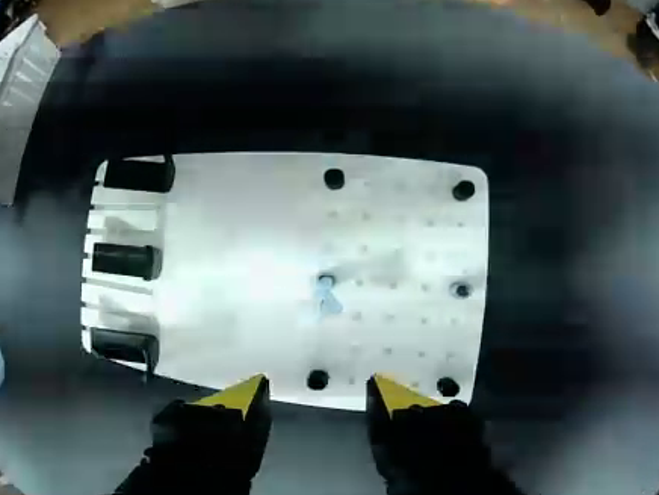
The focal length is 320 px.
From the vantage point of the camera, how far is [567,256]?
18.6 cm

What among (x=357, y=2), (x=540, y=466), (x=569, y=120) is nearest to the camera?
(x=540, y=466)

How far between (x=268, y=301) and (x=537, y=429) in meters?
0.219

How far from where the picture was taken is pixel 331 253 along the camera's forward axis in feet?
0.627

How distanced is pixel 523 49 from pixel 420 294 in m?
0.238

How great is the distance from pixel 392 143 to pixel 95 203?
23.3 cm

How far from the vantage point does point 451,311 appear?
0.182 metres

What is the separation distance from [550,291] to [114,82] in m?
0.418

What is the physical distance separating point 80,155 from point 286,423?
294 mm

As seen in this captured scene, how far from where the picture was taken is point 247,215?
0.198 metres

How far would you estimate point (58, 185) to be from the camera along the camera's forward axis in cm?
22.5

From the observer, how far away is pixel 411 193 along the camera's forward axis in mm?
192

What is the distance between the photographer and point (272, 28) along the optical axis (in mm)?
222

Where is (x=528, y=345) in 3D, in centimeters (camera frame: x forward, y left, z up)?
(18.1, -13.7, -6.5)

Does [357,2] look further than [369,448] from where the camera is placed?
Yes

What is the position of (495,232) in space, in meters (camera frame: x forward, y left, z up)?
(0.191, -0.109, 0.011)

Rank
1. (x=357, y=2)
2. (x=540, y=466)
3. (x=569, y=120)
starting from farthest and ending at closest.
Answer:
1. (x=357, y=2)
2. (x=569, y=120)
3. (x=540, y=466)

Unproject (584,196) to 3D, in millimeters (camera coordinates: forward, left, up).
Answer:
(189, -197, 43)

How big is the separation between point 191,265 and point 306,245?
0.078 m

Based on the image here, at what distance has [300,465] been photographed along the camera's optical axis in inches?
7.24

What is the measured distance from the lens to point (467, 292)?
0.173 m

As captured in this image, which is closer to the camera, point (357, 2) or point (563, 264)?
point (563, 264)
